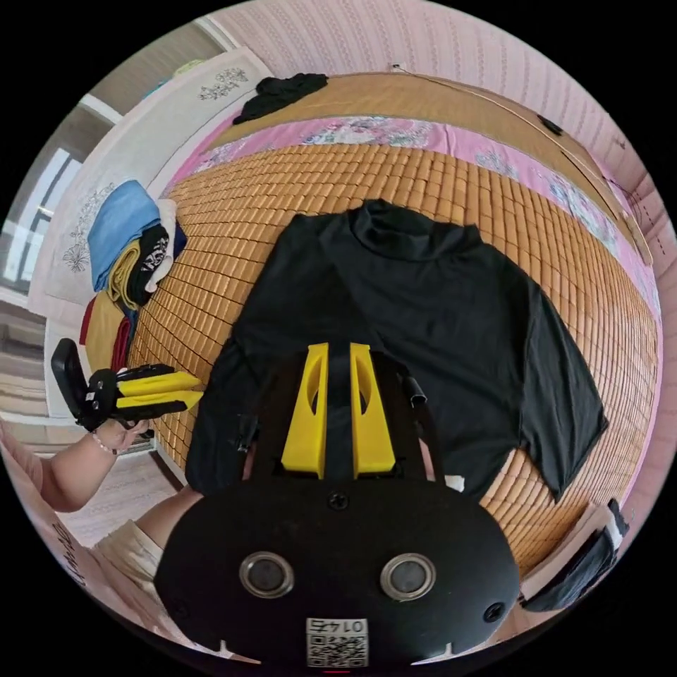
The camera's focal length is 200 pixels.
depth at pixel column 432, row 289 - 9 in
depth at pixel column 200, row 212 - 16 in
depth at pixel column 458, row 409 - 8 in
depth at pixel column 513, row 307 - 8 in
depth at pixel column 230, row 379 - 11 in
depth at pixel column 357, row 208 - 10 in
